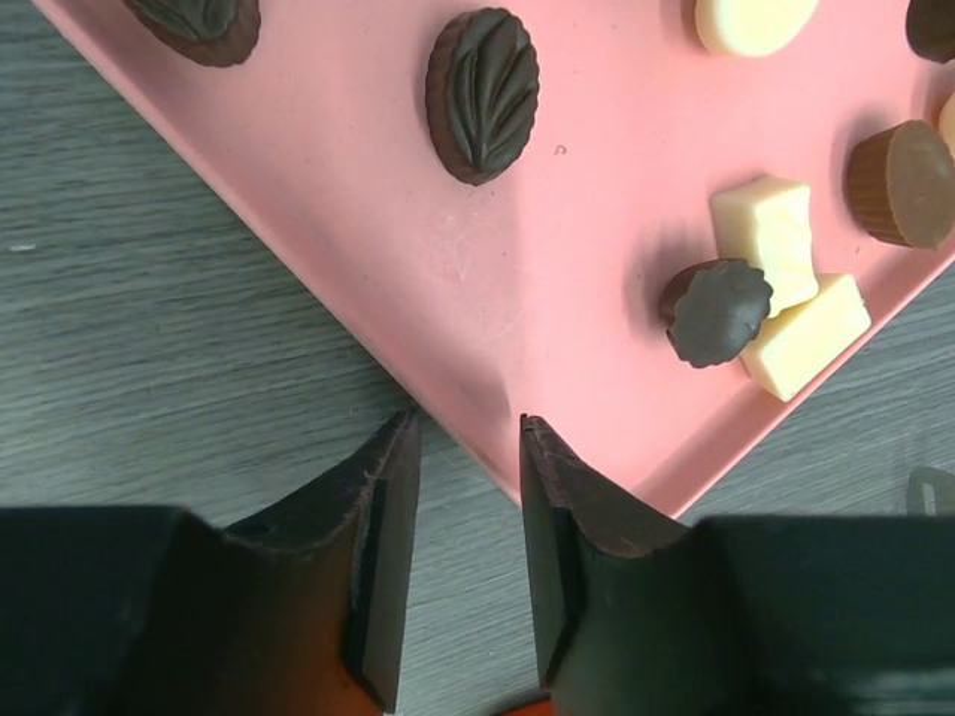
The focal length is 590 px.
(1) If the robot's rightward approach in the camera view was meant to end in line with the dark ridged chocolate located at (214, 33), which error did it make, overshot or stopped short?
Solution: overshot
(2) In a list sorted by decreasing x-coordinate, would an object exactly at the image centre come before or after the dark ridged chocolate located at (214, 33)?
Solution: before
